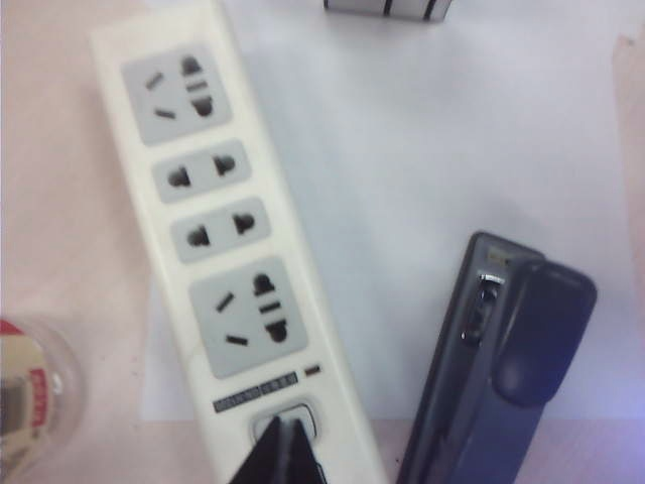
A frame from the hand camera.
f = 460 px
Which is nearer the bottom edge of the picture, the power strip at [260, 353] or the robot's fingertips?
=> The robot's fingertips
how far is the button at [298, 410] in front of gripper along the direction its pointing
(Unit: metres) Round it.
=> 0.04 m
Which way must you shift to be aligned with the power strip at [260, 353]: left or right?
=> Left
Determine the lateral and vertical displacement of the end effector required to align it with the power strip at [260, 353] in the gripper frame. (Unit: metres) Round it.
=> 0.02 m to the left and 0.03 m down
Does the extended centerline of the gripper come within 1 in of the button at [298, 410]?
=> No
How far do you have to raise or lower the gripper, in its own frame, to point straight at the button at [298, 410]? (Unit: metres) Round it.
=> 0.05 m down
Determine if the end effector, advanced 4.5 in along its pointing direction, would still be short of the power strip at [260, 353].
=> No
